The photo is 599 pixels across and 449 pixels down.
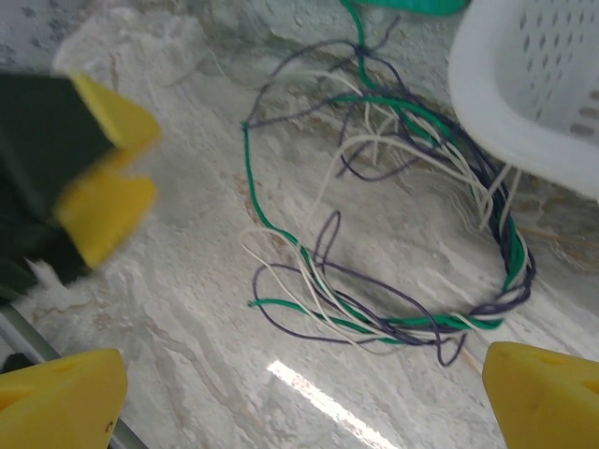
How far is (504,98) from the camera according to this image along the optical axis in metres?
0.12

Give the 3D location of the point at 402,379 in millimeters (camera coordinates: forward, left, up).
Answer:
(212, -60, -90)

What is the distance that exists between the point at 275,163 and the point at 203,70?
0.12 meters

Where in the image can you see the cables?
[374,235]

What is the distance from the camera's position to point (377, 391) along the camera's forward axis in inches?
8.52

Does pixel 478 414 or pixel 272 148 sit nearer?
pixel 478 414

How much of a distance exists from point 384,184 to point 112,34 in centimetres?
33.4

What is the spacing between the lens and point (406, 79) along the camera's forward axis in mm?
239

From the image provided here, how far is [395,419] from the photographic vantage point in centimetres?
21.0

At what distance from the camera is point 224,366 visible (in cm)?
26.2

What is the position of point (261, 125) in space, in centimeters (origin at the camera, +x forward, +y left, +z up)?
(28.1, 3.0, 7.6)

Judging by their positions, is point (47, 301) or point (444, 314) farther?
point (47, 301)

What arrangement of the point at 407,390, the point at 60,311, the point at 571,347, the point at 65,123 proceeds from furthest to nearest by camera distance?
the point at 60,311 > the point at 407,390 > the point at 571,347 > the point at 65,123

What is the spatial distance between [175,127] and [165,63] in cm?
6.9

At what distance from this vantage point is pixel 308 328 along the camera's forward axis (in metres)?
0.24

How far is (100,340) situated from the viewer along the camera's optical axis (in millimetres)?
316

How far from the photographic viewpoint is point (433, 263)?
21.5cm

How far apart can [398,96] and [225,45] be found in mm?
161
